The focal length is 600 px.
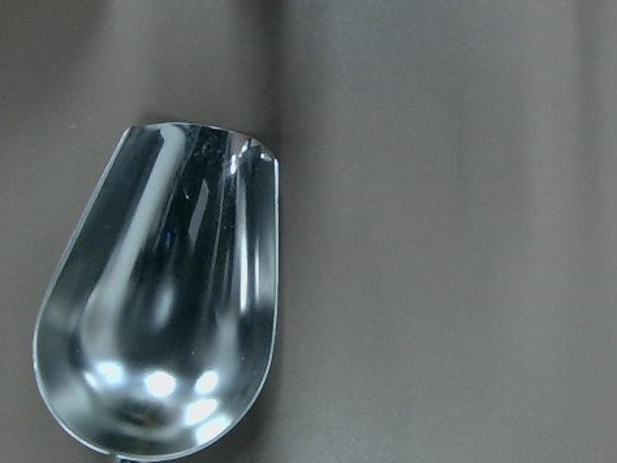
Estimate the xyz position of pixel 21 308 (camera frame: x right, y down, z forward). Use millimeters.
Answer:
(-137, 37, 295)

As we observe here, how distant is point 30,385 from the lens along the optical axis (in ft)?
0.967

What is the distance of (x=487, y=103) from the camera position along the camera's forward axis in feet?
0.944

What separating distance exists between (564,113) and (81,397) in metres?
0.252

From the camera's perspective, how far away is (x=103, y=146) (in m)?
0.294

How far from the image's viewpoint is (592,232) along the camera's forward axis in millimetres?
286

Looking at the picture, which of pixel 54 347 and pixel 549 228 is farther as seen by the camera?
pixel 549 228

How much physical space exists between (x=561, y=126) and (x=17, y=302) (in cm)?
27.5

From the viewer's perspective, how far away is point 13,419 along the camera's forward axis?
0.967 ft

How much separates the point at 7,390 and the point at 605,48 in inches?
13.09

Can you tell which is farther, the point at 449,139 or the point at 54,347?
the point at 449,139

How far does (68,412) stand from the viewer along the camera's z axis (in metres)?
0.247

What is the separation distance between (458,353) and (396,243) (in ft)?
0.201

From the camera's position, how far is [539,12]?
287 mm

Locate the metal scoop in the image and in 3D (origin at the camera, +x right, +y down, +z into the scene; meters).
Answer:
(165, 304), at (-0.061, 0.032, 0.262)

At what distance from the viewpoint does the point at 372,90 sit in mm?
290

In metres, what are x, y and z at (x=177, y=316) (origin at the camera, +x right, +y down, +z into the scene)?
(-0.056, 0.037, 0.262)
